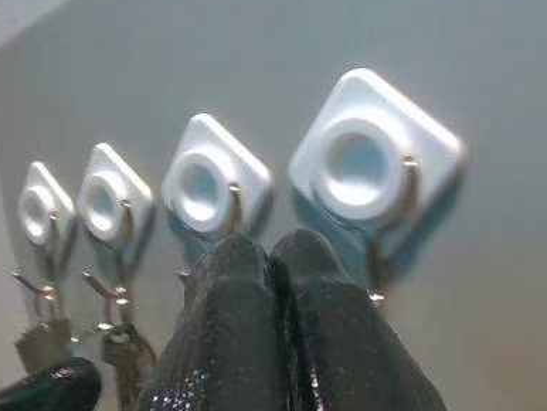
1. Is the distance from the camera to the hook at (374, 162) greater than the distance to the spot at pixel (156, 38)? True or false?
false
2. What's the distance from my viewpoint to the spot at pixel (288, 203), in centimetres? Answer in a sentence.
Looking through the camera, the spot at pixel (288, 203) is about 18.4 centimetres away.
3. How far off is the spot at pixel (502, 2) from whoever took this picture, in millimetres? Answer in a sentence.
Along the camera's viewing axis, the spot at pixel (502, 2) is 133 millimetres out.
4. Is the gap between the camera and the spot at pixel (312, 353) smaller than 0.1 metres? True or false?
true
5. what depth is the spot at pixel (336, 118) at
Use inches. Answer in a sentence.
In camera coordinates, the spot at pixel (336, 118) has a depth of 6.2 inches.
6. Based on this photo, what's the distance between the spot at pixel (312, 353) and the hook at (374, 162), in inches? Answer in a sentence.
The vector from the spot at pixel (312, 353) to the hook at (374, 162) has a length of 3.8 inches.
